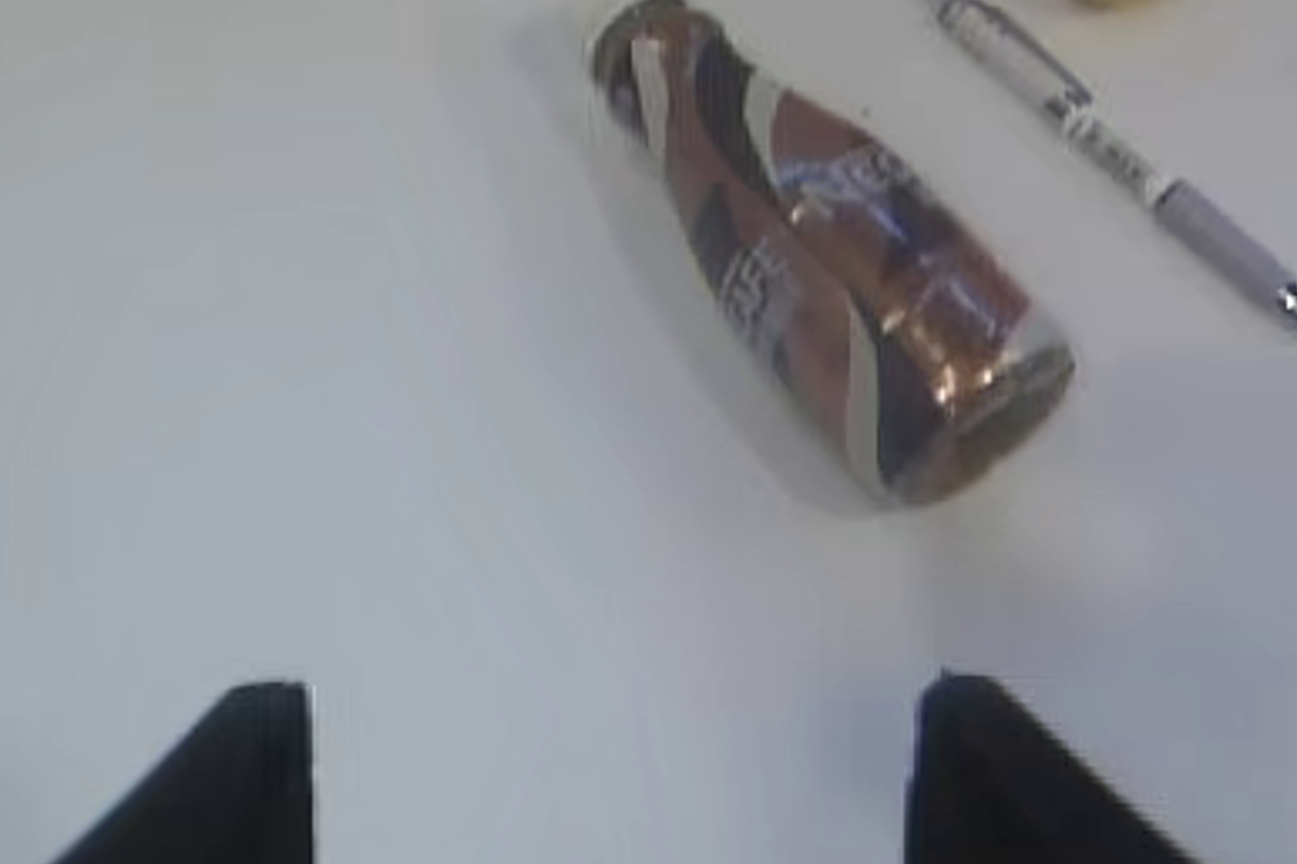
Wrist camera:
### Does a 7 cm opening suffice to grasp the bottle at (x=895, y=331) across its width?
Yes

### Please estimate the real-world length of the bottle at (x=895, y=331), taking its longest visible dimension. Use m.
0.152 m

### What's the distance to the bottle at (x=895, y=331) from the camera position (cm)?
37.6 cm

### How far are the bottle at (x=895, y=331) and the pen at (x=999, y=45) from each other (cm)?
13.1 cm

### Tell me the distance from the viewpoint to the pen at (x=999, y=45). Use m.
0.467 m

